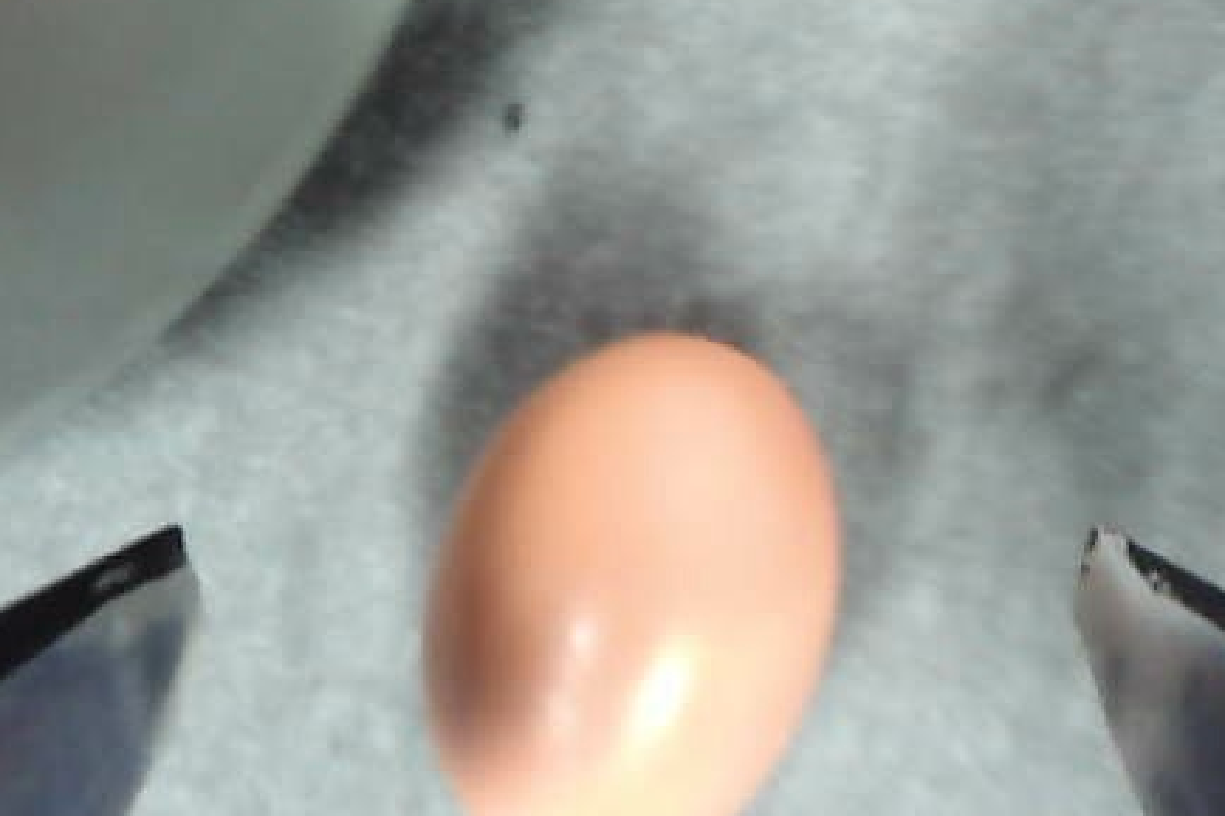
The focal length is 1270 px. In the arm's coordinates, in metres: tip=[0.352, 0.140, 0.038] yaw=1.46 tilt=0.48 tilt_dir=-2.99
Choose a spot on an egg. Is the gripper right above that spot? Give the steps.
Egg: pixel (628, 605)
Spot straight below the gripper: (642, 560)
Offset right in the picture: about -0.001 m
Offset up in the picture: about -0.004 m
Picture right, in the arm's axes = (cos(yaw), sin(yaw)) = (cos(1.46), sin(1.46)) = (0.111, 0.994)
Picture up, in the arm's axes = (-sin(yaw), cos(yaw)) = (-0.994, 0.111)
Move = offset right * picture right + offset up * picture up = -0.001 * (0.111, 0.994) + (-0.004) * (-0.994, 0.111) = (0.004, -0.001) m
Target = tip + move = (0.352, 0.140) + (0.004, -0.001) = (0.356, 0.139) m
Length of the move = sqrt(0.004^2 + (-0.001)^2) = 0.004 m
Lined up (within 0.02 m)? 0.004 < 0.02, so yes
